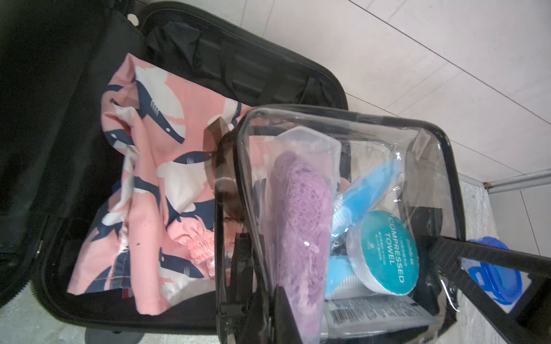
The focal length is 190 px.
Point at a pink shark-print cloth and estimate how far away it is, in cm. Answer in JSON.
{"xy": [148, 248], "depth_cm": 18.7}
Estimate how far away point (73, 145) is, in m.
0.188
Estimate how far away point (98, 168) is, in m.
0.206
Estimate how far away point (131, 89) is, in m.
0.223
